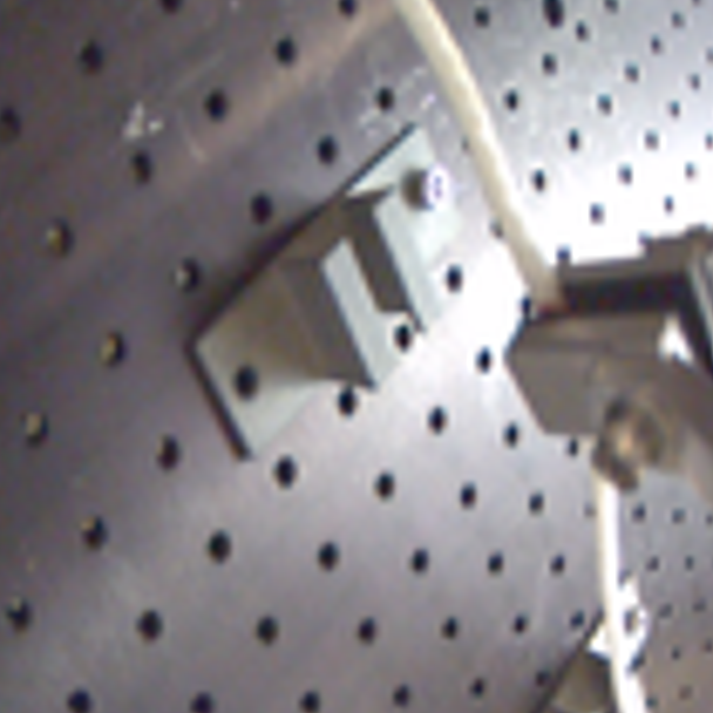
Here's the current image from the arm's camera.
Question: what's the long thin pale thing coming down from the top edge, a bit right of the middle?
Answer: looks like a cable or tube

Question: The spot at 519,709 is further than the fixture at 336,281 by how much (centimeters)? Answer in a sentence.
Answer: The additional distance from the camera to the spot at 519,709, beyond the fixture at 336,281, is 8.6 centimeters.

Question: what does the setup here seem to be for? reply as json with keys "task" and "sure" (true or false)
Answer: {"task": "possibly working with metal fixtures on a perforated metal board", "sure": false}

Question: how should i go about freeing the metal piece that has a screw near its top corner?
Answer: undo the screw before lifting it

